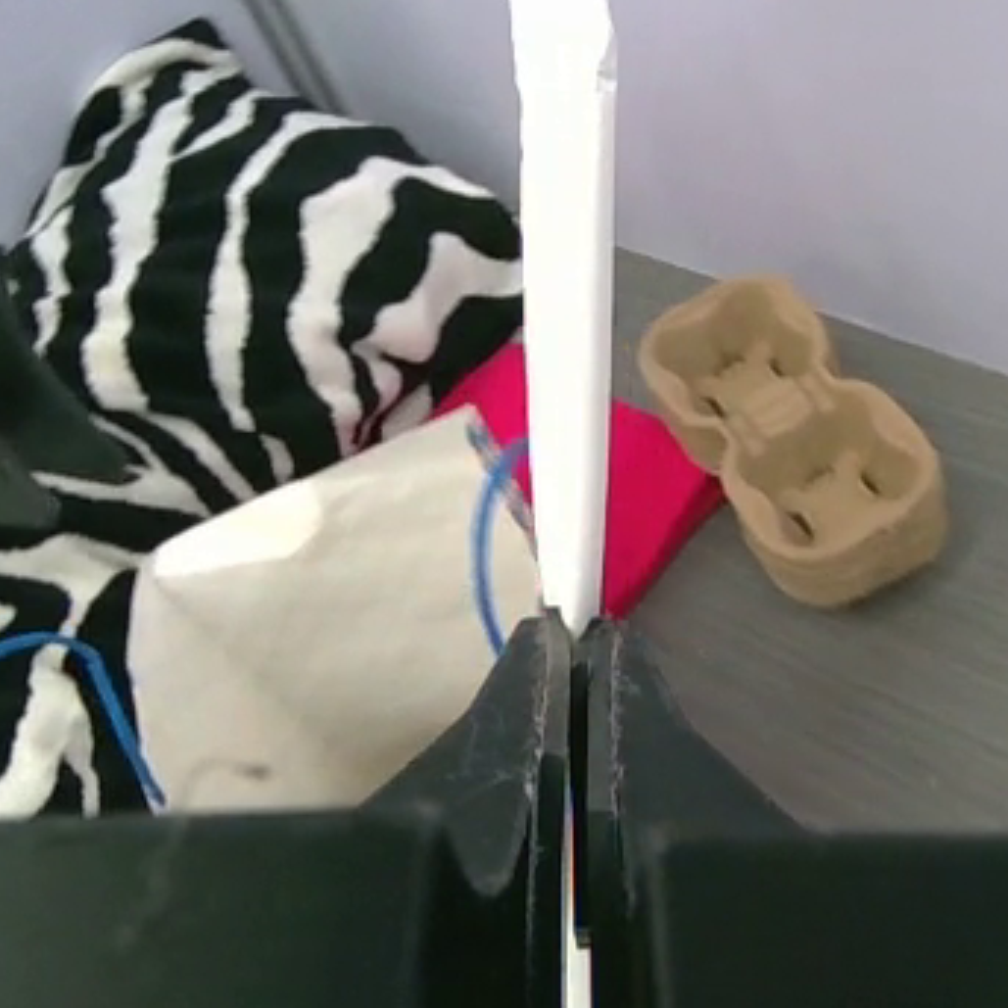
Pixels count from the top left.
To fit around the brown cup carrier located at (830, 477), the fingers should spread 0.100 m.
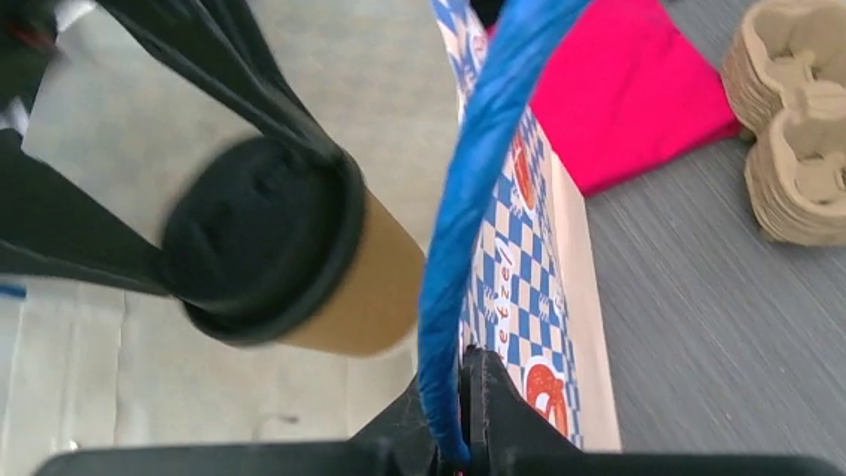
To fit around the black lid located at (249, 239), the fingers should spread 0.079 m.
